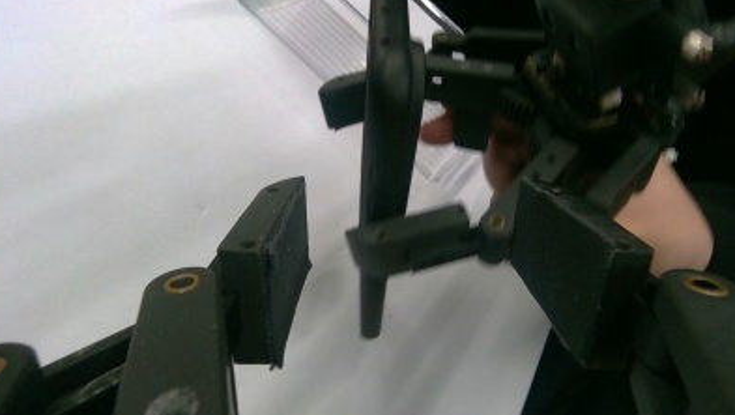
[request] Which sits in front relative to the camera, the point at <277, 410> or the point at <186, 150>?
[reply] The point at <277, 410>
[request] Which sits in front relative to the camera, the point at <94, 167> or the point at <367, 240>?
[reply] The point at <367, 240>
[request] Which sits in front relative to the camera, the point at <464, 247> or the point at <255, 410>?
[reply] The point at <464, 247>
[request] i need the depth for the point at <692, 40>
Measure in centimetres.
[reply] 12.1 centimeters
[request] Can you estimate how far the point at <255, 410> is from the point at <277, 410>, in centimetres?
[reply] 1.2 centimeters
